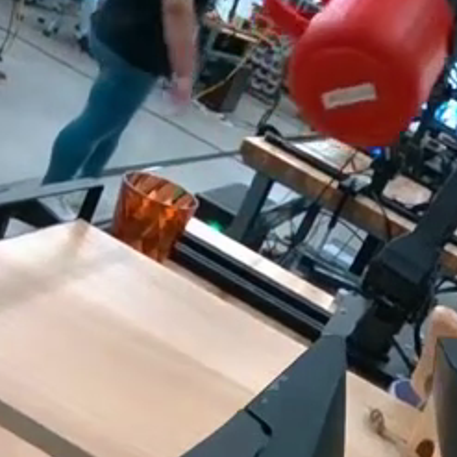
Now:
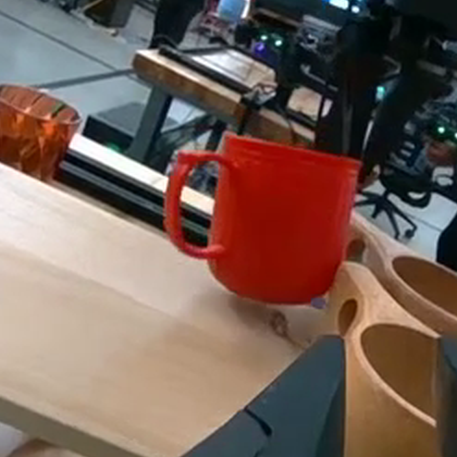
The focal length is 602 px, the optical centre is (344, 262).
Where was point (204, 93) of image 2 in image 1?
[303, 178]
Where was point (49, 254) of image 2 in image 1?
[168, 336]
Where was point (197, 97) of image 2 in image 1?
[296, 181]
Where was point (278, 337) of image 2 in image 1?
[374, 433]
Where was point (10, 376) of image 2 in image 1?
[130, 453]
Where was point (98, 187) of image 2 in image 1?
[205, 266]
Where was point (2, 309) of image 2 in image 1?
[127, 387]
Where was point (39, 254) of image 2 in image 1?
[160, 335]
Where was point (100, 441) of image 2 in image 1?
out of view
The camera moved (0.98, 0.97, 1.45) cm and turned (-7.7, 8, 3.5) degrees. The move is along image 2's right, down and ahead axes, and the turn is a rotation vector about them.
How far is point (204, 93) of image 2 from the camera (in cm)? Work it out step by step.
Match in image 1: (303, 178)
Lens distortion: small
Without the rotation = (303, 178) rotated by (7.7, -8, -3.5) degrees = (207, 96)
Parallax in x = 207 − 204 = 3 px, too small to triangulate
Depth ≈ 181.6 cm
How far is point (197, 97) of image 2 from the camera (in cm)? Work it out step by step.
Match in image 1: (296, 181)
Lens distortion: small
Without the rotation = (296, 181) rotated by (7.7, -8, -3.5) degrees = (200, 100)
Parallax in x = 200 − 197 = 3 px, too small to triangulate
Depth ≈ 182.0 cm
